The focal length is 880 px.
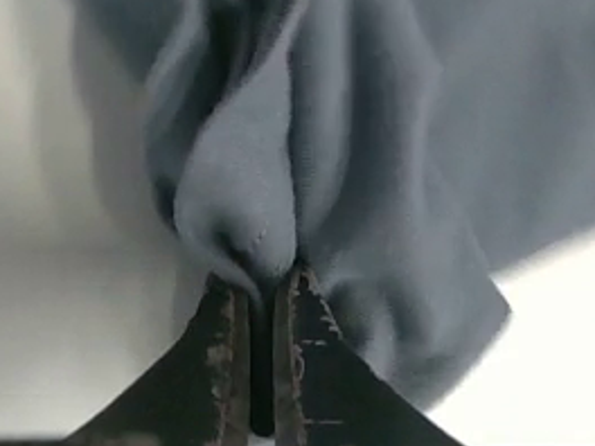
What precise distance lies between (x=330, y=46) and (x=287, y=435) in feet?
0.34

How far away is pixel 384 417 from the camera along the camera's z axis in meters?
0.09

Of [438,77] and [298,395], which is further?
[438,77]

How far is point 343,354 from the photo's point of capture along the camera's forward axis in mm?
104

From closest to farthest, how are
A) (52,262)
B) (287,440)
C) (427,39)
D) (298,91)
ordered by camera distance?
(287,440) → (52,262) → (298,91) → (427,39)

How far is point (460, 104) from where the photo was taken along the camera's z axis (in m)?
0.21

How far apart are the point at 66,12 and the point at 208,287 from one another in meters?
0.05

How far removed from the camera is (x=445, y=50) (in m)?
0.21

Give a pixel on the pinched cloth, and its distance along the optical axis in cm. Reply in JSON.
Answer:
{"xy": [262, 228], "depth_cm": 14.1}

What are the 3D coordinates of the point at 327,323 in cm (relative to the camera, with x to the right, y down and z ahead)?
(0.4, 1.3, 11.6)

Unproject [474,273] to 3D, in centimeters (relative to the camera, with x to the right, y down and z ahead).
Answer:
(4.3, 1.2, 21.7)

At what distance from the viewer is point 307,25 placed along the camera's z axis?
16.7 cm

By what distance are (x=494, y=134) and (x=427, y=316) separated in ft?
0.19

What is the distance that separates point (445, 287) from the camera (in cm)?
19.6

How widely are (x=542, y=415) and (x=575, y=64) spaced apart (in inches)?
3.85

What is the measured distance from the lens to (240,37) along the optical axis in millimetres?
158

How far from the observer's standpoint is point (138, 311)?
0.16m

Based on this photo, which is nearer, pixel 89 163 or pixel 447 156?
pixel 89 163
